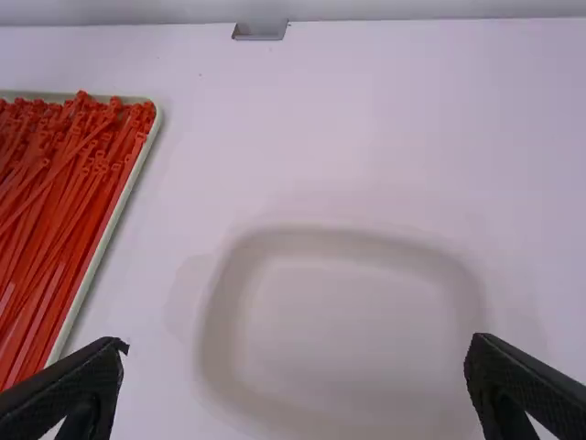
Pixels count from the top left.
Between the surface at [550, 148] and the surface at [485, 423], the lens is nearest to the surface at [485, 423].
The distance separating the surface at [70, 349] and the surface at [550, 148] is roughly 43 cm.
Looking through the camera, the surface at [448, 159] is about 31 cm away.
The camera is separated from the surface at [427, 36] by 37 cm.
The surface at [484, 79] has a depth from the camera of 34 cm.
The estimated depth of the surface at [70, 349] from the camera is 29 cm.
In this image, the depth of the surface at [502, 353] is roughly 8 cm.
